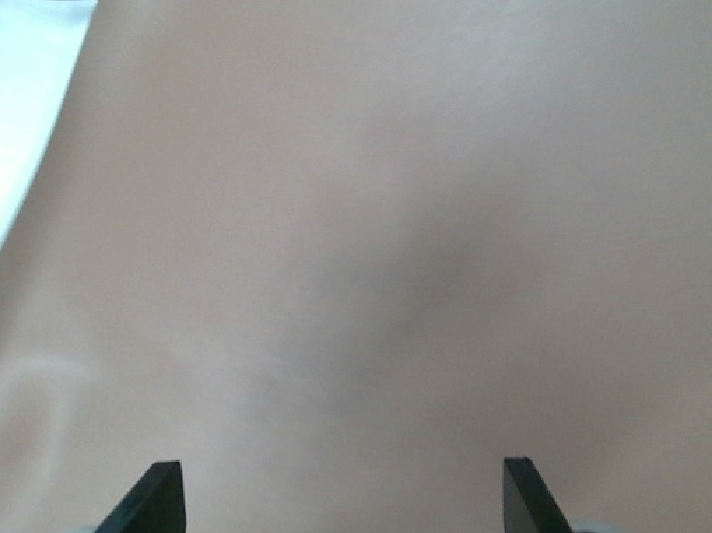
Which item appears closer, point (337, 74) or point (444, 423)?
point (337, 74)

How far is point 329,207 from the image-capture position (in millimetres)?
431

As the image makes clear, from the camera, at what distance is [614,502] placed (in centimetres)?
45.4

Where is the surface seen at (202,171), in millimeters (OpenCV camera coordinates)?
(-123, -76, 441)

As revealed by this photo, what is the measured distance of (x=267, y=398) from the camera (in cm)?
48.7

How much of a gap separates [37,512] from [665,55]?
708 millimetres

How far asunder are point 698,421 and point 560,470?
0.387ft

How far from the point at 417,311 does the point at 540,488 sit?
1.030ft

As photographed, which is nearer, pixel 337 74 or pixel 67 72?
pixel 337 74

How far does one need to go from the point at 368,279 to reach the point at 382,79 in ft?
0.506

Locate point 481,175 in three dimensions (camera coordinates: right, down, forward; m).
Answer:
(0.094, -0.068, 0.403)

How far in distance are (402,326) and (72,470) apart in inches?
14.62

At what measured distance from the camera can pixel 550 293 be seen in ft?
1.367

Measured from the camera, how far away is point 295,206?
1.428 feet

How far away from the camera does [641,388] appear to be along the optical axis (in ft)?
1.389

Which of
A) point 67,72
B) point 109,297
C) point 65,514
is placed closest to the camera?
point 67,72

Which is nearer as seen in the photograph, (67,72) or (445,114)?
(445,114)

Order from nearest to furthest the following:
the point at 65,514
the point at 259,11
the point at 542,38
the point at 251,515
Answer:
the point at 542,38, the point at 259,11, the point at 251,515, the point at 65,514

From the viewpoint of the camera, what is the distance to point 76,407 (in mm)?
527

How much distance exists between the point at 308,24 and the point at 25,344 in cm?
39.1

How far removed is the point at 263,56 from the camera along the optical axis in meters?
0.408

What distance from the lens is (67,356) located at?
512 mm

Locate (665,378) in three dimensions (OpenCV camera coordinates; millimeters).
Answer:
(246, 89, 418)
